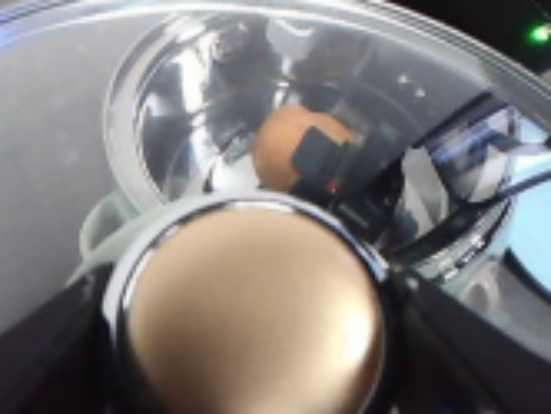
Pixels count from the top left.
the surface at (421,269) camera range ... 11 inches
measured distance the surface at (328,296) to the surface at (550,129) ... 4 inches
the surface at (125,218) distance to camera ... 9 inches
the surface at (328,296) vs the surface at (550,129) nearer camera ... The surface at (328,296)
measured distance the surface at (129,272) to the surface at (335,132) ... 5 inches
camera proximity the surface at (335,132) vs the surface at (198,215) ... The surface at (198,215)
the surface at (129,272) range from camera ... 4 inches
